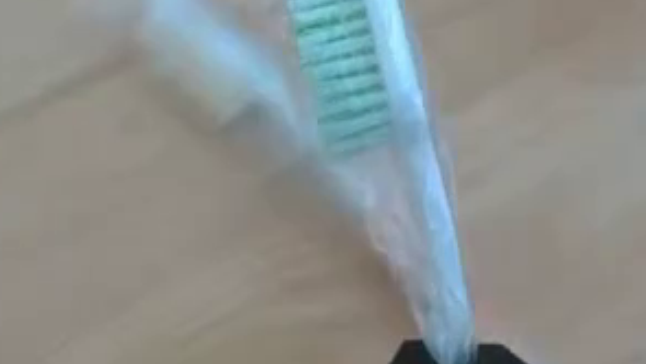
Q1. Which one's further back, the spot at pixel (x=598, y=209) or the spot at pixel (x=55, y=218)?
A1. the spot at pixel (x=598, y=209)

Q2. Camera distance of the spot at pixel (x=246, y=224)?
A2. 16.2 cm

Q3. i need the depth for the spot at pixel (x=552, y=226)
A3. 17.7 cm

Q4. Distance between the spot at pixel (x=489, y=108) and the spot at pixel (x=309, y=154) please
A4. 4.9 cm

Q5. What's the distance to the spot at pixel (x=309, y=154) from the camera position?
A5. 17.0 cm

